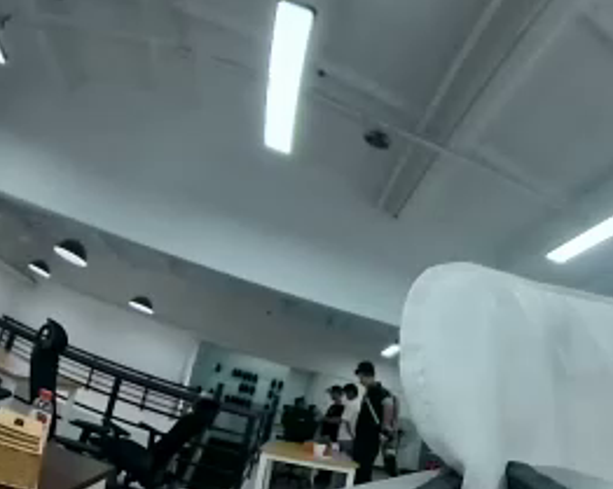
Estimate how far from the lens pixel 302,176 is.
It's 409.6 cm away.
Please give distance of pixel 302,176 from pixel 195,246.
roughly 132.3 cm
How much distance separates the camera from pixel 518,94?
Its depth is about 228.8 cm.
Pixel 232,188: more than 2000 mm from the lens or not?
yes
